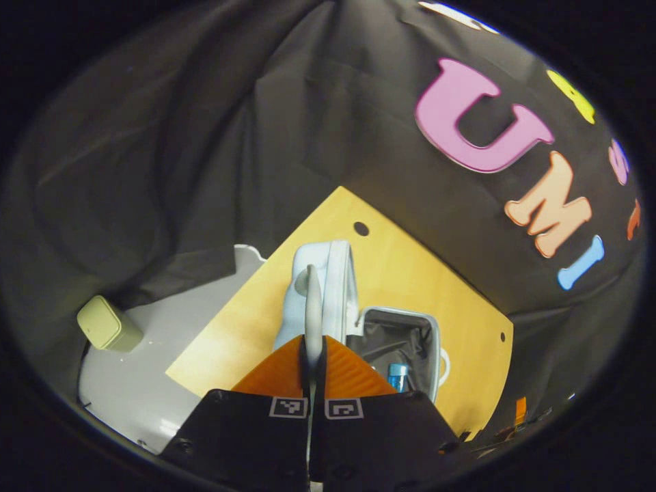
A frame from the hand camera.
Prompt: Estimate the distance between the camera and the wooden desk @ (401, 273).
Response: Roughly 0.591m.

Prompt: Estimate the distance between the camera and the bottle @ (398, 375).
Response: Roughly 0.377m.

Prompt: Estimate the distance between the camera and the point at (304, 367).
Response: Roughly 0.097m.

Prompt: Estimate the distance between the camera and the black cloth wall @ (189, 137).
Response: Roughly 0.410m.

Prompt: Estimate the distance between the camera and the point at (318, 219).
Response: Roughly 0.587m.

